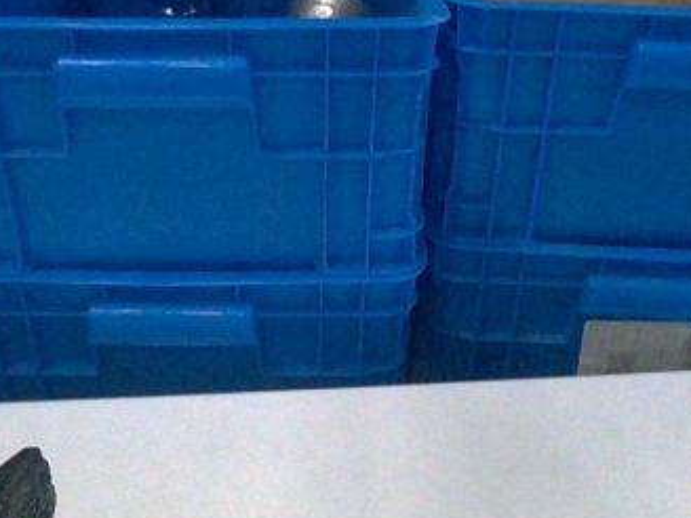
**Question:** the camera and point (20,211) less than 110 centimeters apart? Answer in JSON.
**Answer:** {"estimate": true}

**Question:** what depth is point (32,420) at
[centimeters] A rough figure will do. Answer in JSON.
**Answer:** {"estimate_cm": 48}

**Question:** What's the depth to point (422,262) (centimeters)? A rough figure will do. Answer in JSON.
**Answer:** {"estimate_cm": 54}

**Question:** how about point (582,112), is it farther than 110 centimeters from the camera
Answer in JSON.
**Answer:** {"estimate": false}

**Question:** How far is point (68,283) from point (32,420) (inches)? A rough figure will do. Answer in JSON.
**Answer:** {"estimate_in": 3}

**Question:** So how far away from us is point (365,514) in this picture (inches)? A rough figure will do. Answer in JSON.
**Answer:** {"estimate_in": 17}

